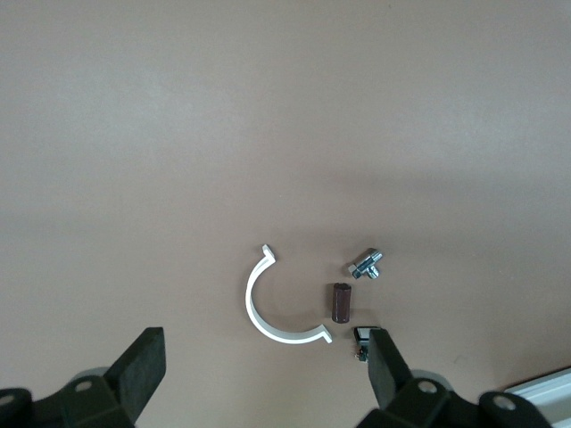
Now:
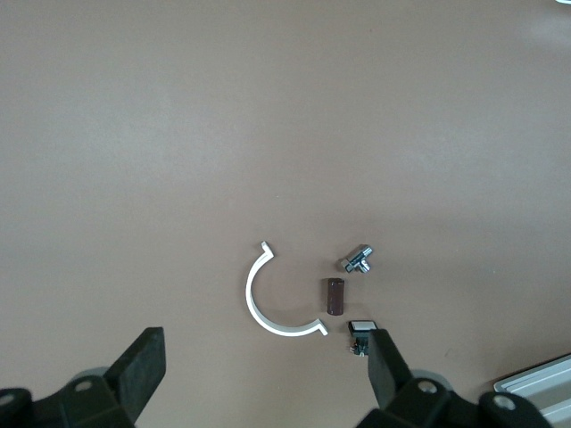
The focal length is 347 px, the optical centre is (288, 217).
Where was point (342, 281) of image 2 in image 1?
[348, 287]
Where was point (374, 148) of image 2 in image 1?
[388, 143]
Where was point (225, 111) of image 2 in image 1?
[222, 101]
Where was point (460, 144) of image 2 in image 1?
[484, 140]
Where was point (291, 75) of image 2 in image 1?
[297, 59]
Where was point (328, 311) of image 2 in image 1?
[333, 317]
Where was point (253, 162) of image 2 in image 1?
[254, 159]
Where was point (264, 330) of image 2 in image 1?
[265, 337]
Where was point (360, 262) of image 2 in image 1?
[369, 268]
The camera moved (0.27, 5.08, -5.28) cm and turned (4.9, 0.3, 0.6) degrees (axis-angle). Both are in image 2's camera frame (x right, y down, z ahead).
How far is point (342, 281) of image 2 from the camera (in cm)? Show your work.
Same point in image 1: (348, 287)
Lens distortion: small
Corrected for the turn = (348, 287) rotated by (-4.9, -0.3, -0.6) degrees = (348, 318)
Parallax in y = 318 - 281 = 37 px
Pixels from centre = 318 - 217 = 101 px
Depth = (focal length · move down - pixels from centre · move ahead) / parallax = (347 · 5.08 - 101 · (-5.28)) / 37 = (1762.76 - (-533.28)) / 37 = 2296.04 / 37 = 62.1 cm
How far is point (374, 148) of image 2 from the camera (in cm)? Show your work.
Same point in image 1: (388, 143)
Lens distortion: small
Corrected for the turn = (388, 143) rotated by (-4.9, -0.3, -0.6) degrees = (384, 173)
Parallax in y = 173 - 148 = 25 px
Pixels from centre = 173 - 217 = -44 px
Depth = (focal length · move down - pixels from centre · move ahead) / parallax = (347 · 5.08 - (-44) · (-5.28)) / 25 = (1762.76 - 232.32) / 25 = 1530.44 / 25 = 61.2 cm
